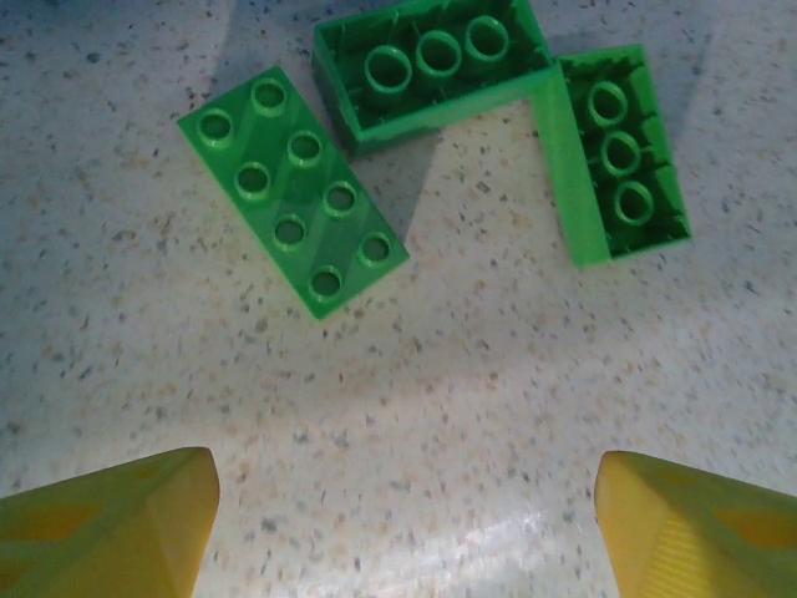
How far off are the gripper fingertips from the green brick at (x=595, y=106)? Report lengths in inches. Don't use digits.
Five inches
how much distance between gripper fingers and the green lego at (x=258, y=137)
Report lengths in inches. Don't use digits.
Four inches
